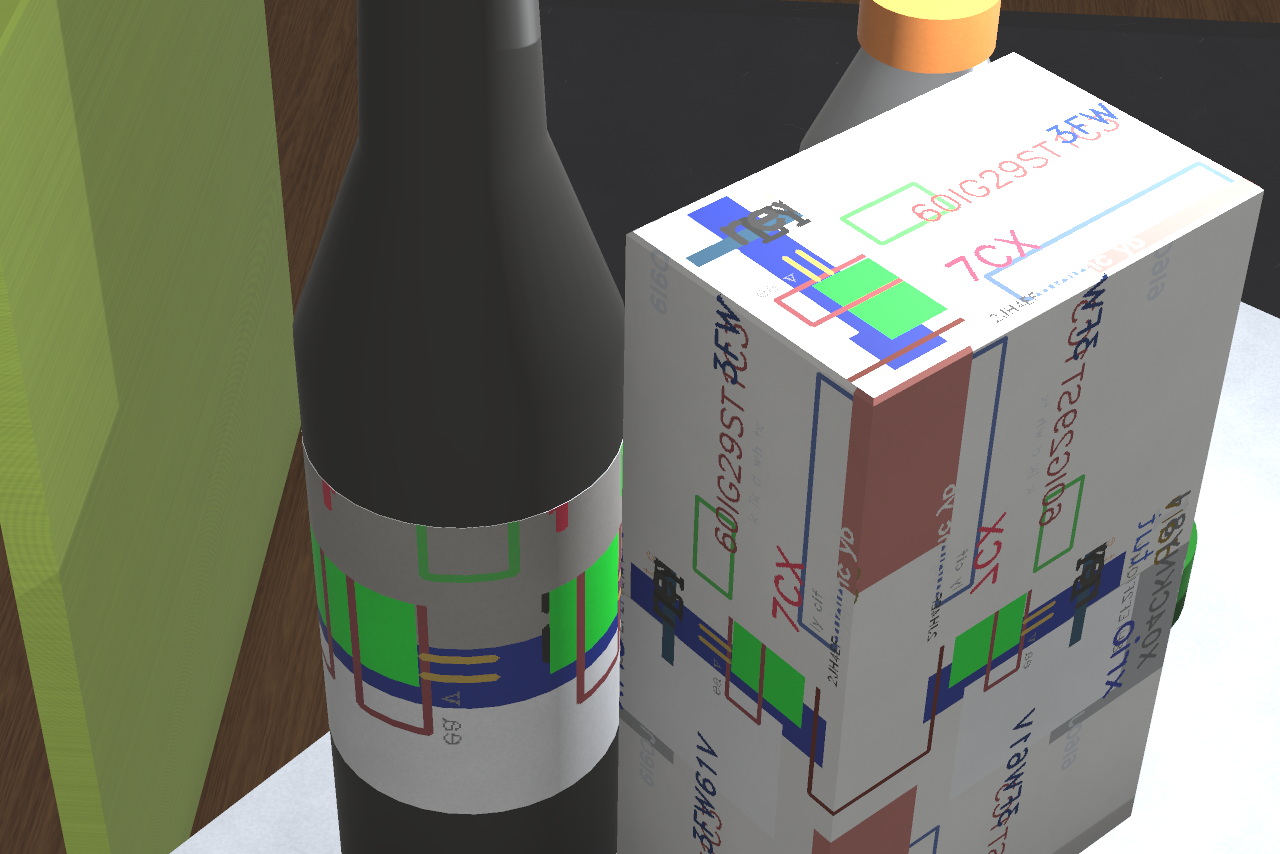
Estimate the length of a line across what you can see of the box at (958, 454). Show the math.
Physical size ≈ 11.3 cm
Edge pixels: (623, 450), (1206, 458)
Size in pixels = sqrt((1206 - 623)^2 + (458 - 450)^2) = 583 px
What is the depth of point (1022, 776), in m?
0.485
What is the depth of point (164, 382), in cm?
219.5
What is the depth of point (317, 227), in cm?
321.7
